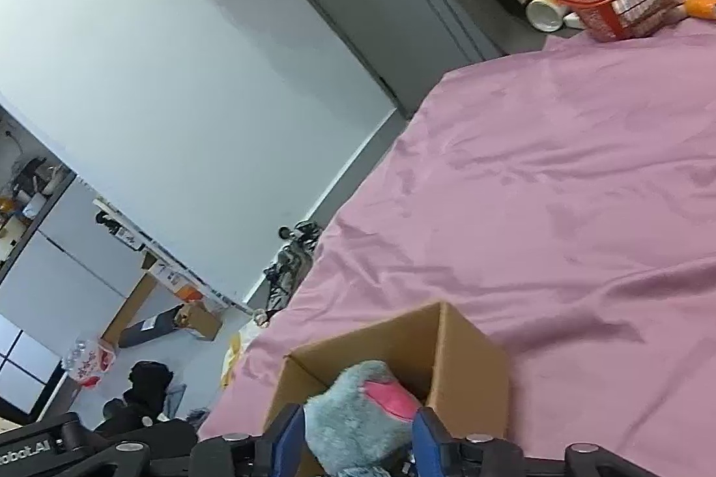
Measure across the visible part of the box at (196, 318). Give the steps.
True size ≈ 15.8 cm
Edges: (179, 310), (219, 329)
Size in the image = √((219 − 179)² + (329 − 310)²) = 44 px
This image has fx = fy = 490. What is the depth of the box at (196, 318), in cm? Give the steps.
Depth = focal length × true size / size in the image = 490 × 15.8 / 44 = 176.0 cm
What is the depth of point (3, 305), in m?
2.020
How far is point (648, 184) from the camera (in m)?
0.337
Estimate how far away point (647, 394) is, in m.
0.252
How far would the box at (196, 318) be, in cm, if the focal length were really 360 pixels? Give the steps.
Depth = focal length × true size / size in the image = 360 × 15.8 / 44 = 129.3 cm
